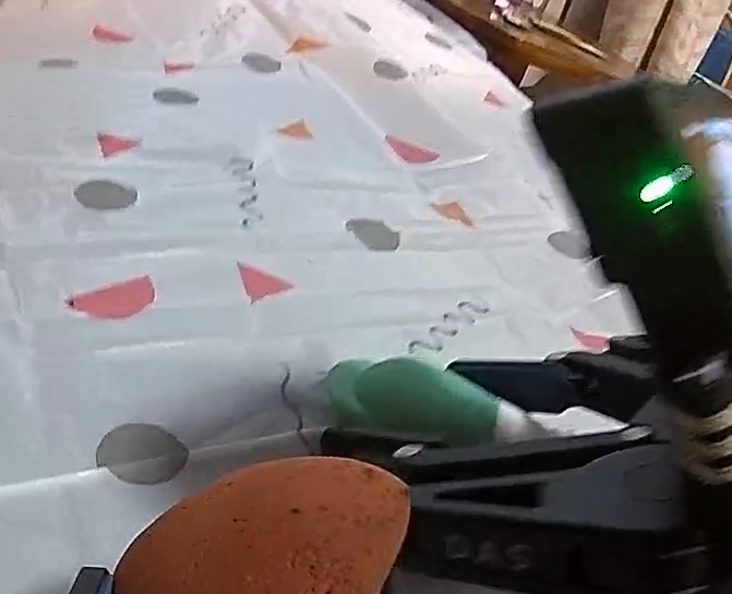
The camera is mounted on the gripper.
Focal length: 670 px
Give a pixel on a patterned tablecloth, and its distance along the optical axis in centimeters. If it isn't there, say "none". 35,167, 31 centimetres
